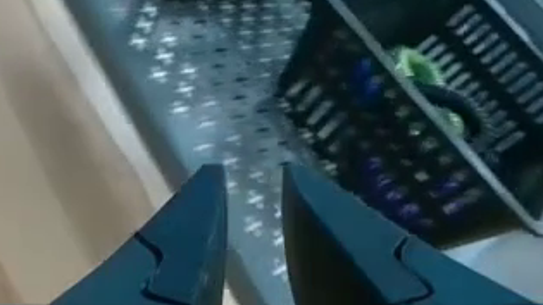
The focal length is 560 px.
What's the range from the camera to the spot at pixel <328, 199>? Around 0.091 meters.
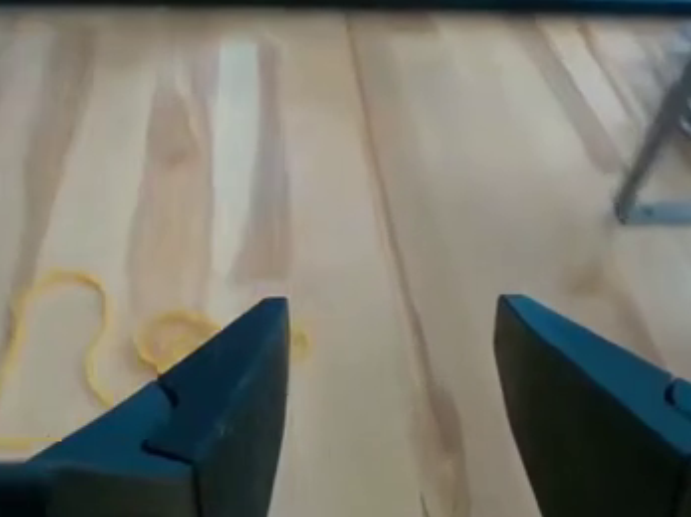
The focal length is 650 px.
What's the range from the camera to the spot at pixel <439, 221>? Around 0.369 meters.
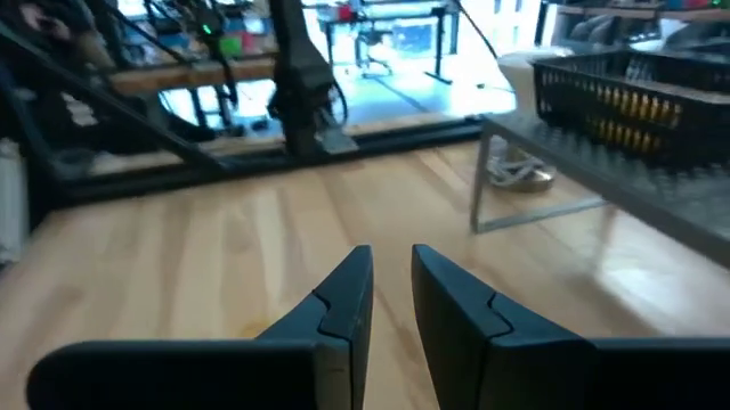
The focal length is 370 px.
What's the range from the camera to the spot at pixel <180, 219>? Around 0.480 meters.
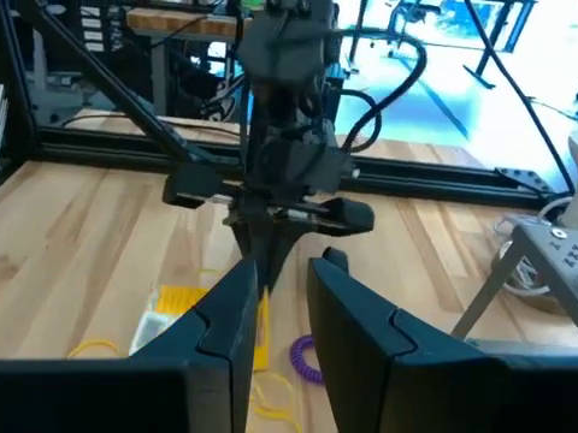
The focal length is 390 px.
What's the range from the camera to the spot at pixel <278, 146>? Around 0.288 meters.
